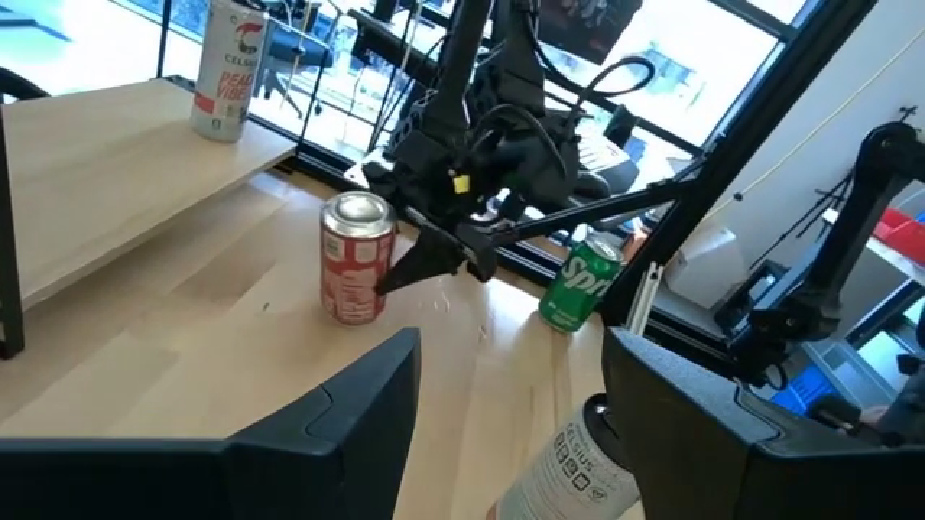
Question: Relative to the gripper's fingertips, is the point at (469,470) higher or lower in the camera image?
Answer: lower

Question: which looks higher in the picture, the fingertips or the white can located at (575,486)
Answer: the fingertips

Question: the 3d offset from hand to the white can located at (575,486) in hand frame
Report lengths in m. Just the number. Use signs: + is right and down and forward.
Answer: [0.049, 0.146, 0.102]

